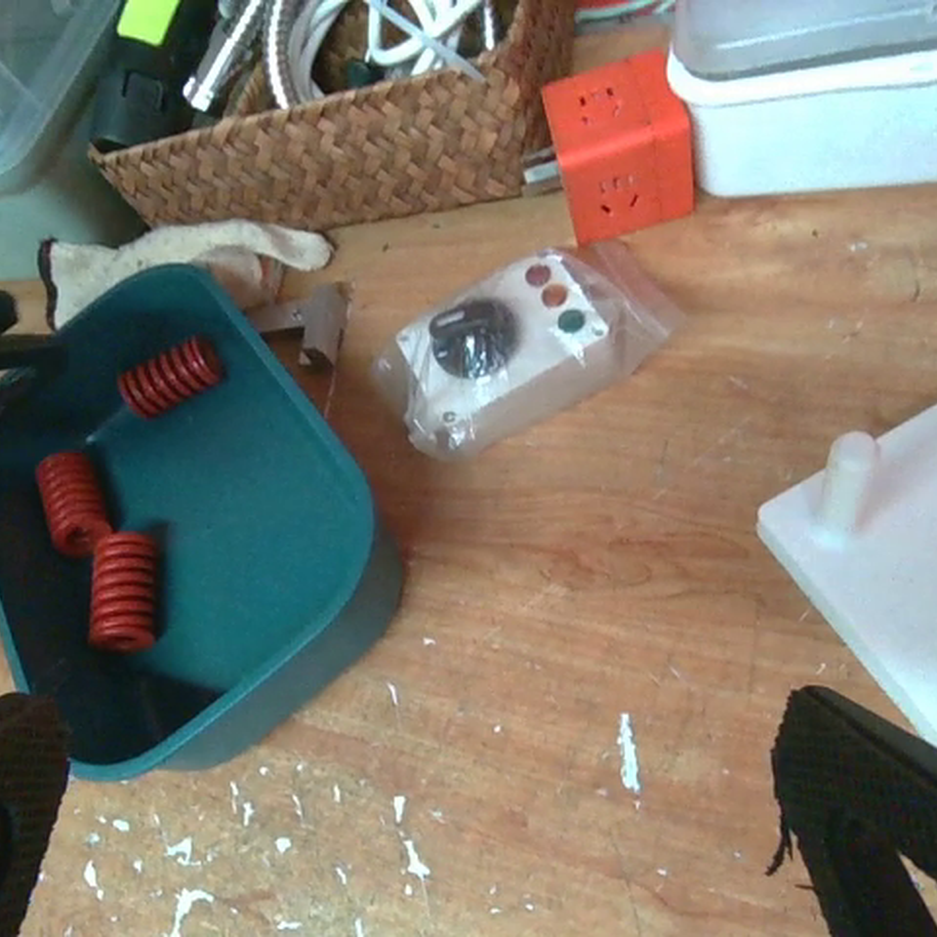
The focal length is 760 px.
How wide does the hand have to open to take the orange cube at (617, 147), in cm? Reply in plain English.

The orange cube at (617, 147) measures 5.9 centimeters across.

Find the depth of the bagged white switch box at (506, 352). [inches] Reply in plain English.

The camera sees the bagged white switch box at (506, 352) at a depth of 12.8 inches.

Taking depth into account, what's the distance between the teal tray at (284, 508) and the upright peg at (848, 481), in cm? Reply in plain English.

The segment joining the teal tray at (284, 508) and the upright peg at (848, 481) has a length of 24.5 centimeters.

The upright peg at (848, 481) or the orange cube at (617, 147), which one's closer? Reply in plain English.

Comparing how far the orange cube at (617, 147) and the upright peg at (848, 481) are from the camera, the nearer is the upright peg.

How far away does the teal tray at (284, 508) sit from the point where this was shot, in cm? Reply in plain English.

The distance between the lens and the teal tray at (284, 508) is 37.7 centimeters.

